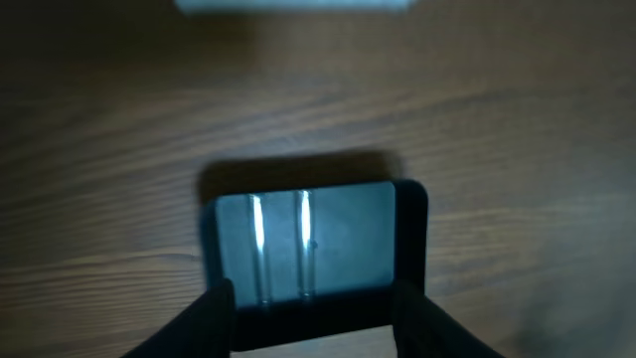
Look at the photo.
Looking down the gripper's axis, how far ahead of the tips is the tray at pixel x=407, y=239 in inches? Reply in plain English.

Around 7 inches forward.

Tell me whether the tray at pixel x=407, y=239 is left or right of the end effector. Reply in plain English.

Right, judging by the image.

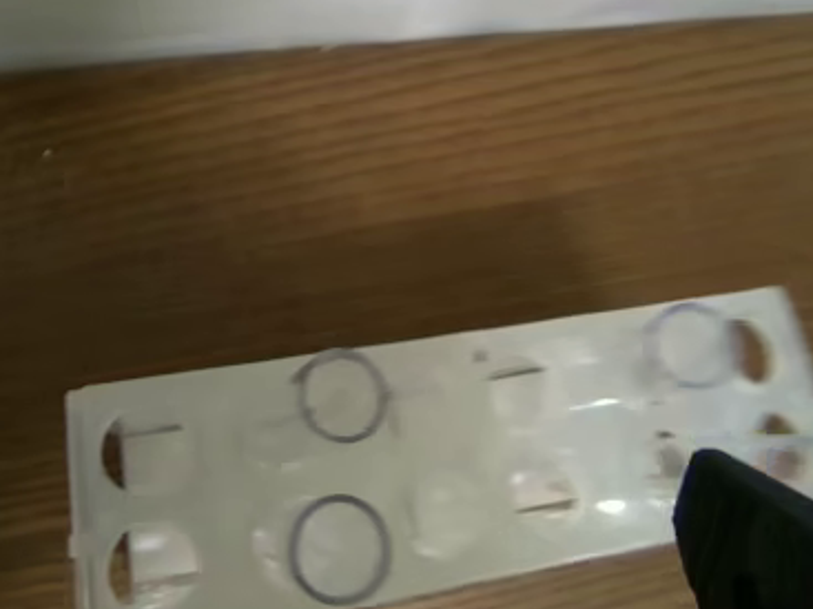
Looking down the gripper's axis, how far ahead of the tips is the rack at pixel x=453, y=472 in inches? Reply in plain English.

Around 2 inches forward.

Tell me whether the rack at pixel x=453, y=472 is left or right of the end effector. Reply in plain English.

Right, judging by the image.

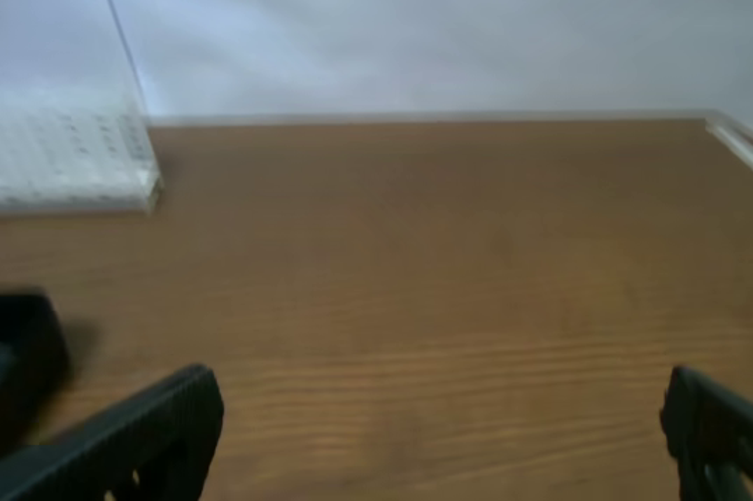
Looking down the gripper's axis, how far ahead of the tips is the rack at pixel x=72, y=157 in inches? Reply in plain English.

Around 11 inches forward.

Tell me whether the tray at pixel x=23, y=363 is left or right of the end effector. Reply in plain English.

Left, judging by the image.

